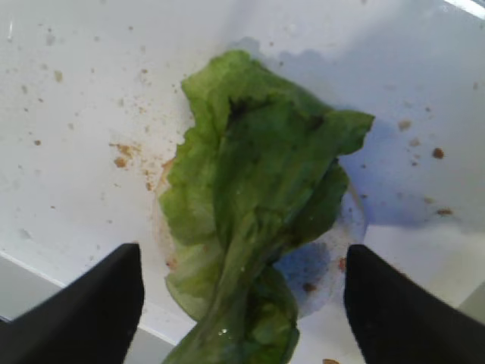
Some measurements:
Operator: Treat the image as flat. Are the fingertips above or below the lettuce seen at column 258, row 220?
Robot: In the image, the fingertips are below the lettuce seen at column 258, row 220.
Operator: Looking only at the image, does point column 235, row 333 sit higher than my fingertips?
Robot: No.
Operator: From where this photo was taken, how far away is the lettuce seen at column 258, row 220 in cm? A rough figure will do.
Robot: About 11 cm from the camera.
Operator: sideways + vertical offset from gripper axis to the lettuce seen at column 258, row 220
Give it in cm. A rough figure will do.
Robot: That's 0 cm to the right and 2 cm up.
